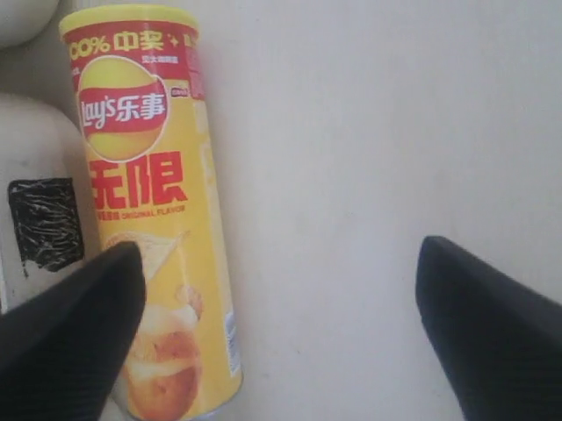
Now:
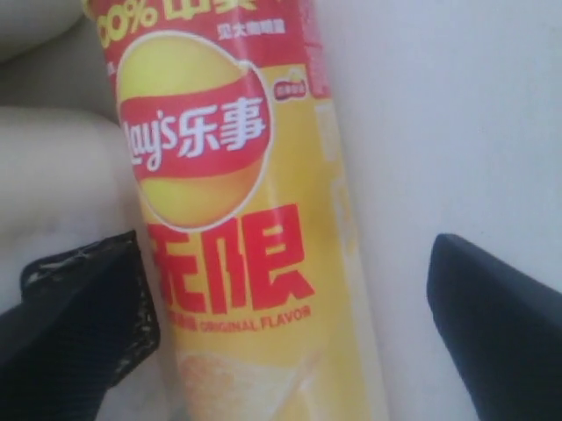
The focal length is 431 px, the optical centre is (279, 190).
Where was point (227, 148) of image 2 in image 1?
[144, 118]
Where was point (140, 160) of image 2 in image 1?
[90, 123]
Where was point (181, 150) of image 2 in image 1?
[117, 117]
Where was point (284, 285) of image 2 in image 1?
[171, 192]
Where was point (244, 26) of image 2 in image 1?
[156, 58]
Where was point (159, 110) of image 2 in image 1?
[106, 95]
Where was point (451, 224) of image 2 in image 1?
[271, 180]
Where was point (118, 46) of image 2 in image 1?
[84, 59]
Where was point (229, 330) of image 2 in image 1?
[139, 217]
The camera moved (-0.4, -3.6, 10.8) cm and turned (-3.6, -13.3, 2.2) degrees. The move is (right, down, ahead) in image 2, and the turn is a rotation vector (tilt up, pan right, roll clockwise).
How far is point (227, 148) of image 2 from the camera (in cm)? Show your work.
Same point in image 1: (144, 118)
Lens distortion: small
Without the rotation = (144, 118) rotated by (3.6, 13.3, -2.2) degrees = (244, 97)
Shift in y = 97 − 148 = -51 px
Pixels from centre = 97 − 190 = -93 px
Depth = (focal length × move down − pixels from centre × move ahead) / shift = (431 × (-3.6) − (-93) × 10.8) / (-51) = (-1551.6 − (-1004.4)) / (-51) = -547.2 / (-51) = 10.7 cm
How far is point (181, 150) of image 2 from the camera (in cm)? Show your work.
Same point in image 1: (117, 117)
Lens distortion: small
Without the rotation = (117, 117) rotated by (3.6, 13.3, -2.2) degrees = (220, 98)
Shift in y = 98 − 150 = -52 px
Pixels from centre = 98 − 190 = -92 px
Depth = (focal length × move down − pixels from centre × move ahead) / shift = (431 × (-3.6) − (-92) × 10.8) / (-52) = (-1551.6 − (-993.6)) / (-52) = -558 / (-52) = 10.7 cm
